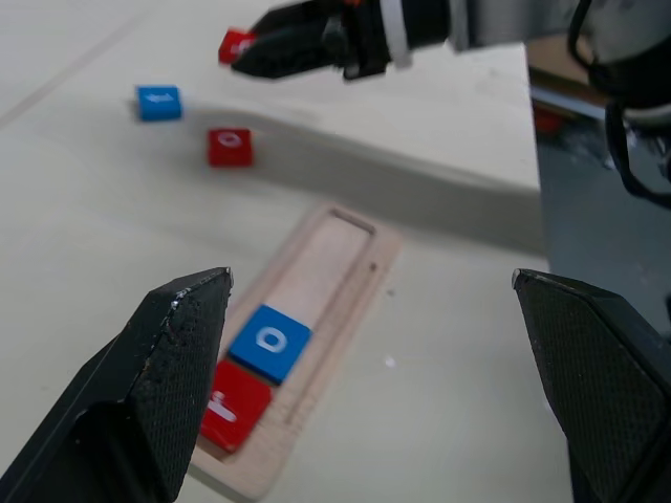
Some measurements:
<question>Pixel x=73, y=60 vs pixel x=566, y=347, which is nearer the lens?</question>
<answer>Pixel x=566, y=347.</answer>
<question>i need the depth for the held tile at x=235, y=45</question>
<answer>27.8 centimeters.</answer>
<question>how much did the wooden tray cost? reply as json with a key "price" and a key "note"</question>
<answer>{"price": null, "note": "can't tell the price from the photo"}</answer>
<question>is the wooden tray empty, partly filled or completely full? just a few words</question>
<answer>partly filled</answer>
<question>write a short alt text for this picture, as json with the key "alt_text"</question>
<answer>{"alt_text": "a robot gripper's view of a pale table with red and blue tiles, a wooden tray and another robot arm above"}</answer>
